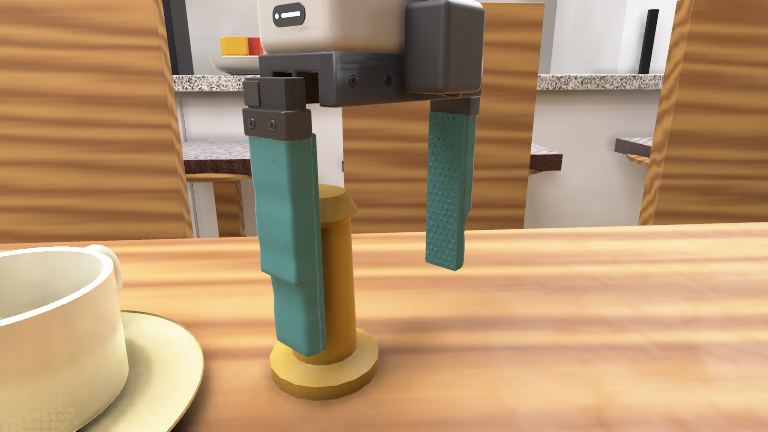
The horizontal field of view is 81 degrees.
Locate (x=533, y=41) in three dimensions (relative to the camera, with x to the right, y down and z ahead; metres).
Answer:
(0.327, -0.382, 0.995)

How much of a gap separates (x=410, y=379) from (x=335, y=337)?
47mm

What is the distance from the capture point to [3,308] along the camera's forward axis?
23.6 cm

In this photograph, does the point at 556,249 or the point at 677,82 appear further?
the point at 677,82

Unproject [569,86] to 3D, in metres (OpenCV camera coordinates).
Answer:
(0.646, -0.451, 1.584)

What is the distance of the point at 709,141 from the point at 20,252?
3.896 feet

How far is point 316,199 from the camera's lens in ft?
0.607

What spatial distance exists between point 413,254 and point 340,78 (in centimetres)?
26.0

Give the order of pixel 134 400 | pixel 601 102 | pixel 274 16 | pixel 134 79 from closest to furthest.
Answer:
1. pixel 274 16
2. pixel 134 400
3. pixel 134 79
4. pixel 601 102

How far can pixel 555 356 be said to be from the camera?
26.2cm

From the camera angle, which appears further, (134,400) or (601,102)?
(601,102)

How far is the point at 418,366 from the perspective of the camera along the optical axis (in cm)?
25.3

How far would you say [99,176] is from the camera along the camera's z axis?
0.977 m

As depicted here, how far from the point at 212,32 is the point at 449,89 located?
9.881ft

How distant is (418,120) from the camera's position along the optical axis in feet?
3.366

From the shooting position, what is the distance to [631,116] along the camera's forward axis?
5.530 feet

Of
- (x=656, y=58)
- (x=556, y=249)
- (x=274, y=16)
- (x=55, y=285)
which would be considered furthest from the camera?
(x=656, y=58)

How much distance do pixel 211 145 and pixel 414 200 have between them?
2.595 ft

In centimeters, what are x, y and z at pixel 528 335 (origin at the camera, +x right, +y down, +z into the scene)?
(9.0, 7.4, 28.3)

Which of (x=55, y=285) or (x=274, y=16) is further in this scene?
(x=55, y=285)

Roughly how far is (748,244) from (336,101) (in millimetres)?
455

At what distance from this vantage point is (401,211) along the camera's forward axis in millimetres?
1087

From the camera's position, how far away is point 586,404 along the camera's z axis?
0.224 meters
